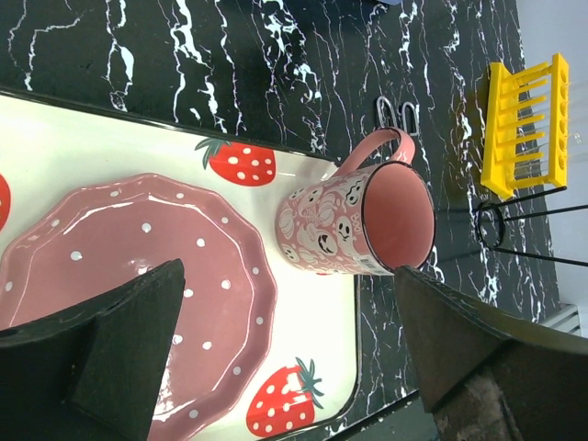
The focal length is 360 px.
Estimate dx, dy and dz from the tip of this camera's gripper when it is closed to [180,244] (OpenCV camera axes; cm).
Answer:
(-8.9, -0.3, 13.3)

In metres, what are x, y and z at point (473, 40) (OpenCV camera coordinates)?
(0.306, -0.314, 0.609)

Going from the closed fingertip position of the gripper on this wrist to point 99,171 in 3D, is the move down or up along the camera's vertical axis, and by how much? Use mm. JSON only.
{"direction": "up", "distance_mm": 58}

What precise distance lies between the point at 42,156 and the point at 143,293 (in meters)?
0.198

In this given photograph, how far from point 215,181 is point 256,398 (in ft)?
0.641

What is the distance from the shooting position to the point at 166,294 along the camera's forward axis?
12.6 cm

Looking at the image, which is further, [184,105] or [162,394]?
[184,105]

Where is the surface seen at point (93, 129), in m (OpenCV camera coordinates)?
(-0.147, -0.069, 0.258)

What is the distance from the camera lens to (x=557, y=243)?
2.378ft

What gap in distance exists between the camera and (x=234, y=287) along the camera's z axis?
0.998 ft

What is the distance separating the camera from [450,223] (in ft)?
1.695

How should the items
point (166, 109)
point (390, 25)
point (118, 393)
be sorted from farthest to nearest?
point (390, 25)
point (166, 109)
point (118, 393)

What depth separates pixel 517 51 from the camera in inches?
27.79

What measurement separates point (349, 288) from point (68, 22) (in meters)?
0.336

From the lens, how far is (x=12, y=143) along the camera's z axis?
0.233m

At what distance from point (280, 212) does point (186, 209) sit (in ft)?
0.298

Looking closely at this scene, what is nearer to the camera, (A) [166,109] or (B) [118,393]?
(B) [118,393]

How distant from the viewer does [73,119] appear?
0.819ft

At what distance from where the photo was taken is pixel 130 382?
0.098m

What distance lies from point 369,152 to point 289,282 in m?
0.144

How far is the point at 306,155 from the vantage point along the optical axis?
0.360m

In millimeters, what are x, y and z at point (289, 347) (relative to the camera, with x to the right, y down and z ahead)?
(-5, 118, 340)

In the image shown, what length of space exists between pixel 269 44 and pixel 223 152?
0.445ft

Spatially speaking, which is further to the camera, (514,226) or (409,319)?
(514,226)

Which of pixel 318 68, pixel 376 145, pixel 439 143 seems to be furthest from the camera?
pixel 439 143

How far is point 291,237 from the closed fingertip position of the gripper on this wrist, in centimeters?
17.0

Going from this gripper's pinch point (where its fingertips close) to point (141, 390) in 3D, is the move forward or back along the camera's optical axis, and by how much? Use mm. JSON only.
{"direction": "back", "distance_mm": 44}
